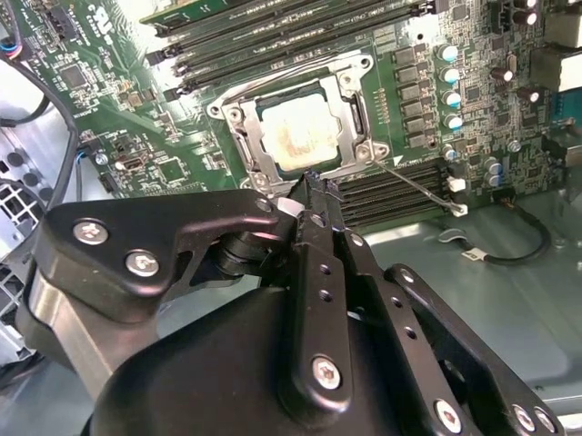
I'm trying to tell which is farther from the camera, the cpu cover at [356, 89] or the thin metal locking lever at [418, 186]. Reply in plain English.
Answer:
Between the cpu cover at [356, 89] and the thin metal locking lever at [418, 186], the object deeper in the scene is the thin metal locking lever.
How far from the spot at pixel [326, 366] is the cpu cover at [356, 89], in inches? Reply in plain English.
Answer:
Taking depth into account, the cpu cover at [356, 89] and the spot at pixel [326, 366] are 7.1 inches apart.
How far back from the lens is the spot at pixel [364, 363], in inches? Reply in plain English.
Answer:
The estimated depth of the spot at pixel [364, 363] from the camera is 3.0 inches.
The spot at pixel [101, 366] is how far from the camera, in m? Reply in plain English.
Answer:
From where the picture was taken, the spot at pixel [101, 366] is about 0.061 metres away.
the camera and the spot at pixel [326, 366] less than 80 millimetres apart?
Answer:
Yep.
